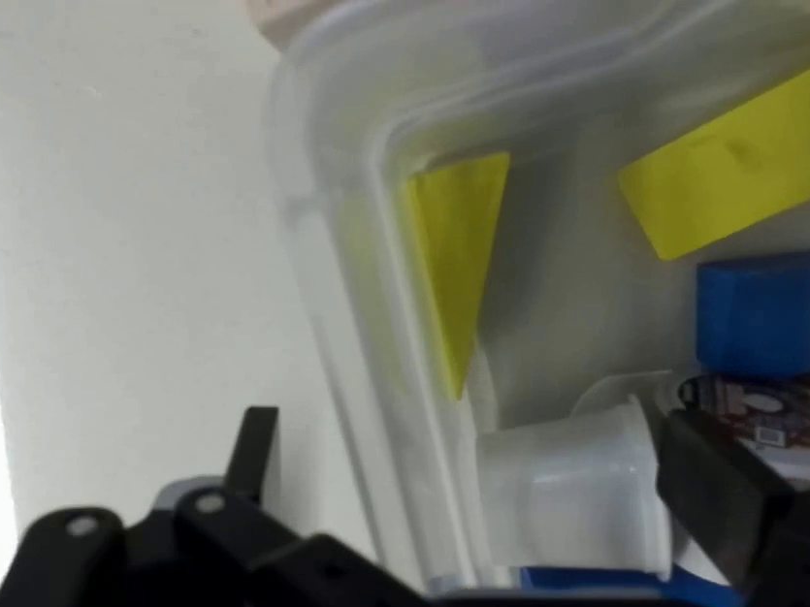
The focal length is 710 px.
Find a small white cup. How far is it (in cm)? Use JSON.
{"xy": [563, 498], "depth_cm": 19.4}
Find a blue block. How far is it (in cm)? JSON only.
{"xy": [766, 315], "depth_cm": 19.4}
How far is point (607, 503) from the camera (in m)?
0.191
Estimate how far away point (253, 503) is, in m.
0.116
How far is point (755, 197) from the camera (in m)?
0.183
